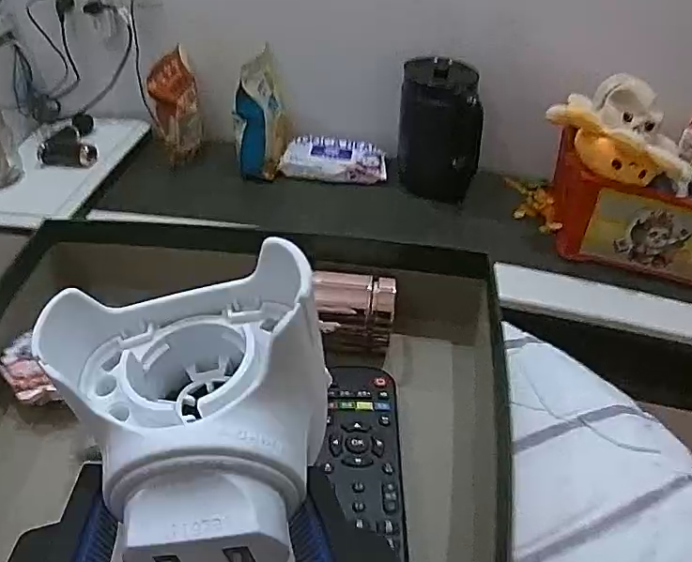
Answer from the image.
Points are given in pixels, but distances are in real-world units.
Any idea how far point x=461, y=532 is from point x=4, y=83? 125.3 cm.
Next, the distance between point x=287, y=198 and point x=670, y=188. 66.5 cm.
Which is nearer to the camera, would you say: point x=668, y=174 or point x=461, y=532? Point x=461, y=532.
So how far away from us is point x=4, y=83 in this picture? 105.4 cm.
Which has the lower depth value, point x=287, y=198 or point x=6, y=463? Point x=6, y=463.
What's the 3D distance point x=6, y=463 to point x=668, y=174? 89.6 cm.
Distance of point x=628, y=318 from the lens? 83.5 cm.
Tell me how far into the scene point x=670, y=188 sits, measured from the camera. 83.5 cm.
